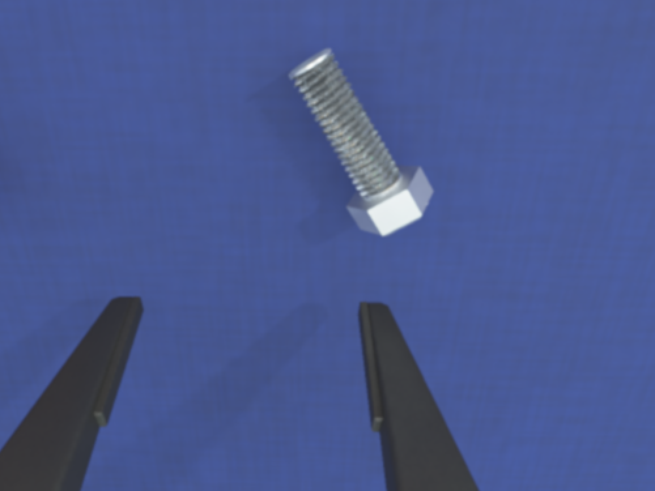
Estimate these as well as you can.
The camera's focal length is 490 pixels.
How far away from the viewer does point (283, 267) sit? Around 150mm
I need the actual distance from point (537, 182) to the bolt at (361, 150), not the on-screen one. Around 55mm
Camera distance of the bolt at (361, 150)? Around 119mm
depth from camera for point (553, 459) Around 191mm
Guess how far point (141, 80) is from the lens. Around 123mm
In three-dimensional space, how far apart are point (43, 173) and point (283, 267)? Around 74mm
